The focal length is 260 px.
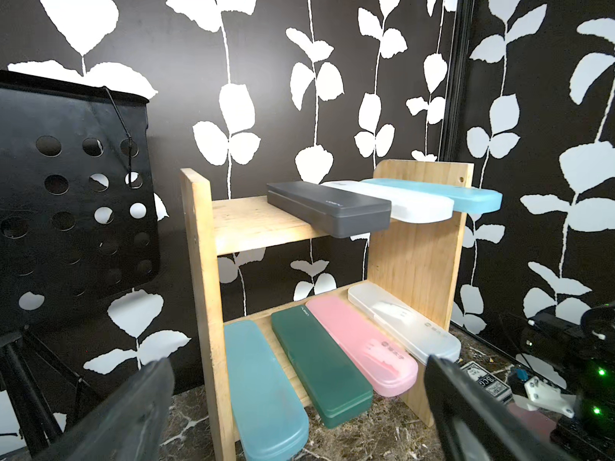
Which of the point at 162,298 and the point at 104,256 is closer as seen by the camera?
the point at 104,256

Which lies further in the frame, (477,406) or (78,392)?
(78,392)

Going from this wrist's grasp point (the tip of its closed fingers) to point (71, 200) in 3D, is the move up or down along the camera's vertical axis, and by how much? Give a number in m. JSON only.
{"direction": "up", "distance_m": 0.084}

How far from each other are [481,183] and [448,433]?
865 millimetres

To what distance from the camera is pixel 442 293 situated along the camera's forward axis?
46.0cm

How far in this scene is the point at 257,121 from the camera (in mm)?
561

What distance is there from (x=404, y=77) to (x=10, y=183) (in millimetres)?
825

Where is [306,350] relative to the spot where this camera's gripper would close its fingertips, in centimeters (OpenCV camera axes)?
(0.0, 11.5, 28.3)

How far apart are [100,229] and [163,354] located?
0.36m

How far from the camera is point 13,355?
305 millimetres

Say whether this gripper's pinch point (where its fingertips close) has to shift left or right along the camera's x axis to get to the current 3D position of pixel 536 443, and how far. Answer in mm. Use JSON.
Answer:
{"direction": "right", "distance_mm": 55}

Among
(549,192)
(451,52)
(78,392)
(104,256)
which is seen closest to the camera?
(104,256)

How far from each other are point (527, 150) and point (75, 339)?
110.5cm

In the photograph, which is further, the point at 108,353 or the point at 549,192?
the point at 549,192

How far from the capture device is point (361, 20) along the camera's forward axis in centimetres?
61.9

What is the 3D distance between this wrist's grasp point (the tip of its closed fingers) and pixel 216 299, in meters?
0.17

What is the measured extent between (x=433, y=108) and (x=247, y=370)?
0.83 metres

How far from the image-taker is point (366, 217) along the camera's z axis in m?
0.24

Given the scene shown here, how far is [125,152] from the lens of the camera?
1.168 feet

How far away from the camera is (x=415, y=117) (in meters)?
0.77

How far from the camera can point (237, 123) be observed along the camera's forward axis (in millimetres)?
542

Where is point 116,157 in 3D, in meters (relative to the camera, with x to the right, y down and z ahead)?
(-0.267, -0.095, 0.350)

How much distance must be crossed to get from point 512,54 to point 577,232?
0.44 m

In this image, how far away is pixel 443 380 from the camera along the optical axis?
0.287ft

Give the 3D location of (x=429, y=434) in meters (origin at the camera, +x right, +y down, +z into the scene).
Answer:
(0.236, 0.370, 0.519)

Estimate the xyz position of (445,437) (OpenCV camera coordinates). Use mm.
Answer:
(45, 64, 89)

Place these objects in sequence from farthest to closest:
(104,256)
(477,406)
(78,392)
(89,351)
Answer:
(89,351)
(78,392)
(104,256)
(477,406)
